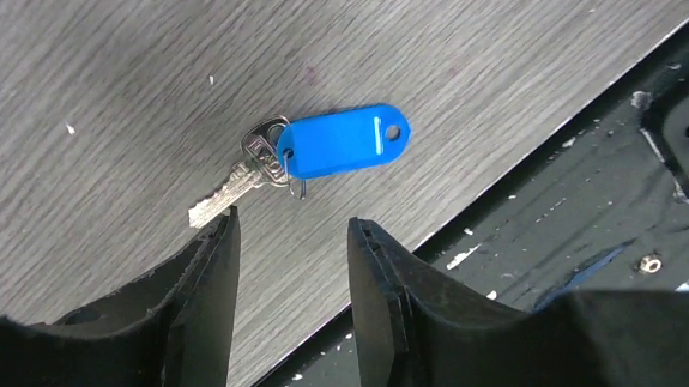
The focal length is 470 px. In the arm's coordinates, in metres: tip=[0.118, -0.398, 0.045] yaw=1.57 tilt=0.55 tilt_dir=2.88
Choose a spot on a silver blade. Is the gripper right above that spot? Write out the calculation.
Silver blade: at (246, 179)
Spot straight below the gripper: (284, 193)
Offset right in the image ~ -0.014 m
Offset up in the image ~ 0.007 m
Image right, in the arm's axes = (cos(yaw), sin(yaw)) = (cos(1.57), sin(1.57)) = (0.001, 1.000)
Image up, in the arm's axes = (-sin(yaw), cos(yaw)) = (-1.000, 0.001)
Move = offset right * image right + offset up * image up = -0.014 * (0.001, 1.000) + 0.007 * (-1.000, 0.001) = (-0.007, -0.014) m
Target = tip + move = (0.118, -0.398) + (-0.007, -0.014) = (0.111, -0.412) m
Length of the move = sqrt((-0.007)**2 + (-0.014)**2) = 0.016 m
Lined up (within 0.02 m)? 0.016 < 0.02, so yes
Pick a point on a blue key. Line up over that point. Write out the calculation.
Blue key: at (360, 138)
Spot straight below the gripper: (284, 193)
Offset right in the image ~ 0.026 m
Offset up in the image ~ 0.022 m
Image right, in the arm's axes = (cos(yaw), sin(yaw)) = (cos(1.57), sin(1.57)) = (0.001, 1.000)
Image up, in the arm's axes = (-sin(yaw), cos(yaw)) = (-1.000, 0.001)
Move = offset right * image right + offset up * image up = 0.026 * (0.001, 1.000) + 0.022 * (-1.000, 0.001) = (-0.022, 0.026) m
Target = tip + move = (0.118, -0.398) + (-0.022, 0.026) = (0.096, -0.372) m
Length of the move = sqrt((-0.022)**2 + 0.026**2) = 0.034 m
Lined up before moving (within 0.02 m)? 0.034 >= 0.02, so no
